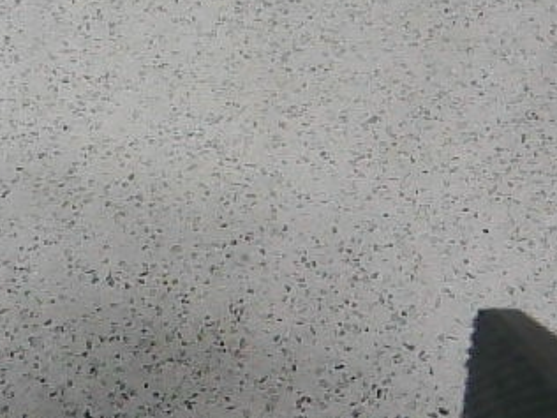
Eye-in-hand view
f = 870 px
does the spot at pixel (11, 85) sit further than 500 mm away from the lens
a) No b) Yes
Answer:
a
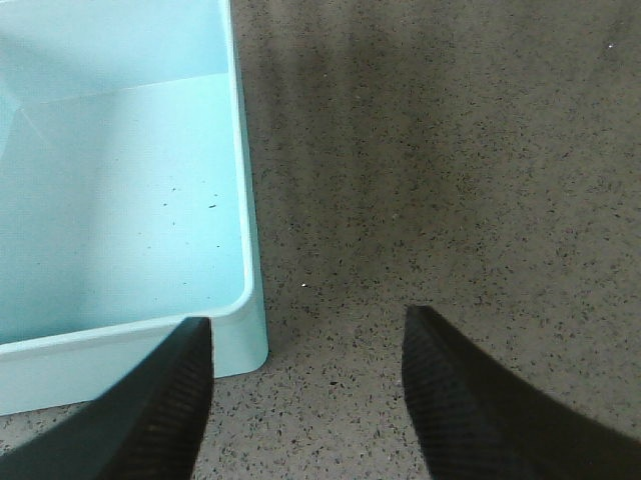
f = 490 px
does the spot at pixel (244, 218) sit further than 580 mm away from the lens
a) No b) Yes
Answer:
a
